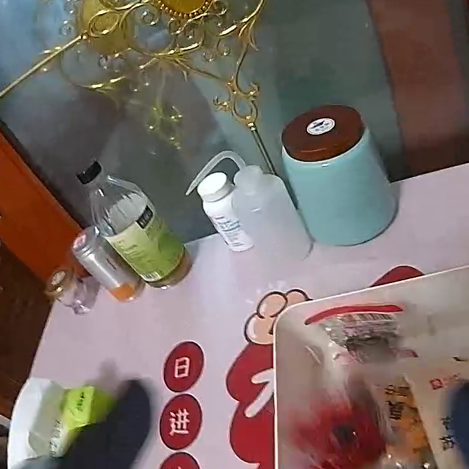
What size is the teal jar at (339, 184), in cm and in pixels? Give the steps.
Actual span ≈ 16.1 cm
Edge pixels: (308, 111), (365, 242)
Span in the image = √((365 - 308)² + (242 - 111)²) = 143 px
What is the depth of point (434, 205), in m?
0.480
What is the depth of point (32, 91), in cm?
40.8
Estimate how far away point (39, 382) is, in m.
0.375
